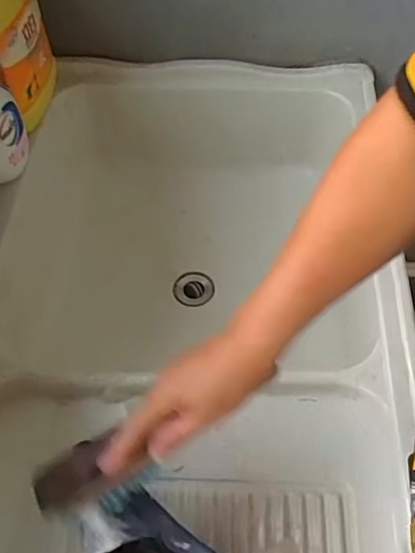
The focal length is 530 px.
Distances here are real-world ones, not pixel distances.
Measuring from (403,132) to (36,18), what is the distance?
585 mm

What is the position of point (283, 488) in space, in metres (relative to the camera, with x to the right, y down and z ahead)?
(0.076, 0.211, 0.514)

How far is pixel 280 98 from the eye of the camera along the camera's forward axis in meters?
0.816

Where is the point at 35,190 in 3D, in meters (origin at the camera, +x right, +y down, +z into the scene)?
(-0.265, -0.132, 0.811)

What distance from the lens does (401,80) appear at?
0.320 m

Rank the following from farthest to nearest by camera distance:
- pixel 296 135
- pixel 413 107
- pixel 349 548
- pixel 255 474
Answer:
pixel 296 135 → pixel 255 474 → pixel 349 548 → pixel 413 107

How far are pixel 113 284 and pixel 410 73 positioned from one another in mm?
638

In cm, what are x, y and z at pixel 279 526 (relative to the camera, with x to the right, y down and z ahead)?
(6.8, 23.8, 49.3)

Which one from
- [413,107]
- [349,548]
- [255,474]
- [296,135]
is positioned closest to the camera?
[413,107]

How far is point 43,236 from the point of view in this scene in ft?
2.732

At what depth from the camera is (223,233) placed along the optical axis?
892mm

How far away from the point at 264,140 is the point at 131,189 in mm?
228

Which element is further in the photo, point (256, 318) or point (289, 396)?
point (289, 396)

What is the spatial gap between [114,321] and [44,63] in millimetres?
401

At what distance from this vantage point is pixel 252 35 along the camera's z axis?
0.780 m

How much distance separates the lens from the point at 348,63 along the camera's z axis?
0.802 metres

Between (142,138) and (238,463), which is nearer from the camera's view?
(238,463)

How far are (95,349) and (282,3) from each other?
580mm

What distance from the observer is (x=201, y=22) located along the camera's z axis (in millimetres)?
766

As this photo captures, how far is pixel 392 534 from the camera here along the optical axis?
1.548 feet

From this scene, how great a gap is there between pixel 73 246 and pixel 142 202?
0.438 feet

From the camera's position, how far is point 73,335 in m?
0.849

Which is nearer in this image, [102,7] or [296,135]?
[102,7]
